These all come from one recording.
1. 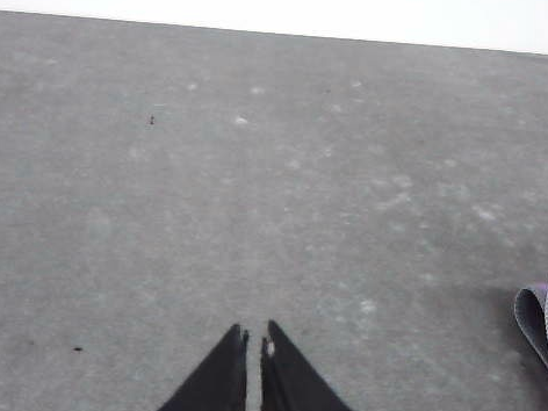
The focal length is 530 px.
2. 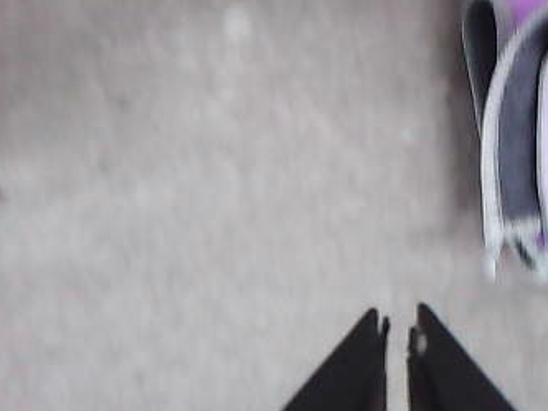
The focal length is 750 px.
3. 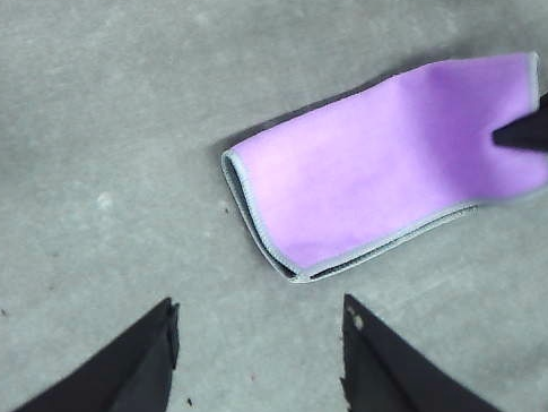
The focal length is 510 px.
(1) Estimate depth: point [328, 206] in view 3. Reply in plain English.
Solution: Depth: 36.1 cm.
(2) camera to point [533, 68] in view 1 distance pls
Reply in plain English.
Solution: I'd say 69.3 cm.
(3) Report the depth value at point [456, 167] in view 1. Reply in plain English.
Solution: Roughly 44.6 cm.
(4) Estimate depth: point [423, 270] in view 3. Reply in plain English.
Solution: 39.9 cm, roughly.
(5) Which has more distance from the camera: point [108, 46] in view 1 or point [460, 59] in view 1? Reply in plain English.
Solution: Point [460, 59] in view 1 is deeper.
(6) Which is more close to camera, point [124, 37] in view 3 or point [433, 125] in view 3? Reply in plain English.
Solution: That would be point [124, 37] in view 3.
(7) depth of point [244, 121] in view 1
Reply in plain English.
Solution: I'd say 47.6 cm.
